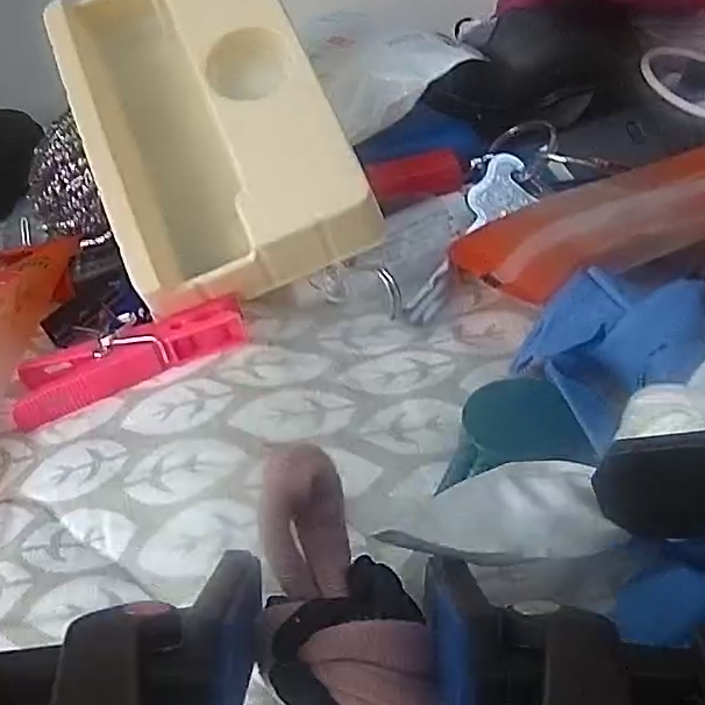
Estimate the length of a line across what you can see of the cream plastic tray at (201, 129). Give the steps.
Real size ≈ 6.0 cm
Edges: (93, 178), (317, 77)
Apparent size = √((317 - 93)² + (178 - 77)²) = 246 px
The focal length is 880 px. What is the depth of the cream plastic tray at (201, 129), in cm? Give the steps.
Depth = focal length × real size / apparent size = 880 × 6.0 / 246 = 21.5 cm
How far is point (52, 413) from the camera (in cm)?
21.0
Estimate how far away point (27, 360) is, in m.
0.22
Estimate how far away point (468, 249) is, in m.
0.21
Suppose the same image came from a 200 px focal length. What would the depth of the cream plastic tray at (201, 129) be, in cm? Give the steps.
Depth = focal length × real size / apparent size = 200 × 6.0 / 246 = 4.9 cm
